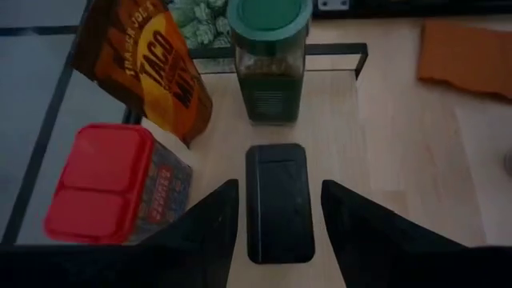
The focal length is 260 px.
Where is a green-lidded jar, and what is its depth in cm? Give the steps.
Location: (270, 56)
Edge pixels: (235, 61), (305, 61)
Apparent span = 305 - 235 = 70 px
True span ~ 4.0 cm
Distance = focal length * true span / apparent span = 260 * 4.0 / 70 = 14.9 cm
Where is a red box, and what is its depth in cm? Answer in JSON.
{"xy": [116, 183], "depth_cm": 12.4}
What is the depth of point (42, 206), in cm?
117.2
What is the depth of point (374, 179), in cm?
33.1
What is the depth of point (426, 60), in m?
0.376
